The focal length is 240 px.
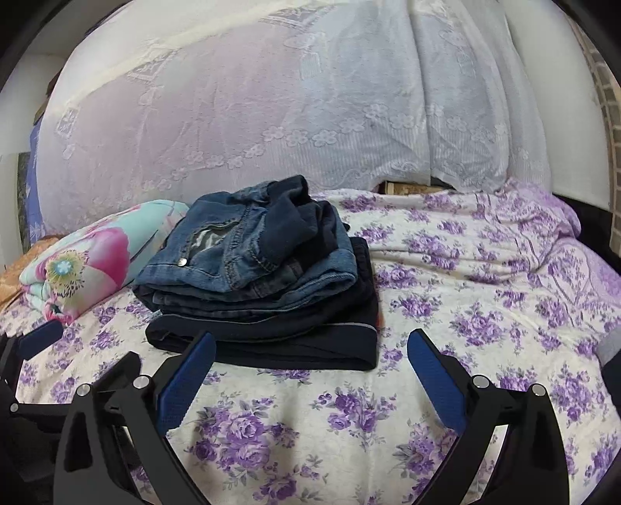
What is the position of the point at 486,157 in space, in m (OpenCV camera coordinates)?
(0.412, -0.254, 0.410)

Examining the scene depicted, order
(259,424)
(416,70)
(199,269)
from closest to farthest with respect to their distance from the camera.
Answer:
(259,424), (199,269), (416,70)

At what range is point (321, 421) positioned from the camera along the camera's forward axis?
5.85 inches

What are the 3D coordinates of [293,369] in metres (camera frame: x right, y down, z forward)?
(-0.017, 0.094, 0.200)

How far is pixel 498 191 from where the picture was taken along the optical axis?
0.43m

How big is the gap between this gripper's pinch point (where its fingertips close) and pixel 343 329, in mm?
84

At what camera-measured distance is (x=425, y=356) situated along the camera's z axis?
96mm

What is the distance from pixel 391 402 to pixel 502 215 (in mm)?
467

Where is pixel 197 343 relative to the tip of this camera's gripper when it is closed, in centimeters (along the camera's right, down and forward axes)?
(-5.3, -0.1, -3.4)

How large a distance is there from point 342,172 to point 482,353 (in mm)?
412

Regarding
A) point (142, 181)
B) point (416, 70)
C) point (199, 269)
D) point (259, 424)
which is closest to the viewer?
point (259, 424)

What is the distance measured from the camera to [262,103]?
0.45m

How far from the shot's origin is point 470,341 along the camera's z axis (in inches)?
7.97

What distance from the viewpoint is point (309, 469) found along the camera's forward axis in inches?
4.38

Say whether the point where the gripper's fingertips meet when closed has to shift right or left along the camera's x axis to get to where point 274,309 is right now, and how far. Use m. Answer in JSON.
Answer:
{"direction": "left", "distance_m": 0.034}

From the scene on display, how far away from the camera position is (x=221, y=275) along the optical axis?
0.640 feet

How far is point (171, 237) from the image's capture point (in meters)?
0.22

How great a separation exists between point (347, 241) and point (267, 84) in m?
0.46

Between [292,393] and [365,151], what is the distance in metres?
0.45

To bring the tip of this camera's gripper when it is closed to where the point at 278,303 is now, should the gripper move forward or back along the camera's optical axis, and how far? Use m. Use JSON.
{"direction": "forward", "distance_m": 0.077}

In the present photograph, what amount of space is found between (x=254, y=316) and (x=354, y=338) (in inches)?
3.59

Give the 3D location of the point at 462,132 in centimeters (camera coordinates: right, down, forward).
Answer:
(33.6, -29.5, 39.6)

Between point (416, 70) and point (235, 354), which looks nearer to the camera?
point (235, 354)

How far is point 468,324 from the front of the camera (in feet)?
0.75

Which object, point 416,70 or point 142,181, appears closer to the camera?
point 416,70

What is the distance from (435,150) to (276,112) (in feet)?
1.17

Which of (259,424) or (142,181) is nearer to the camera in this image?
(259,424)
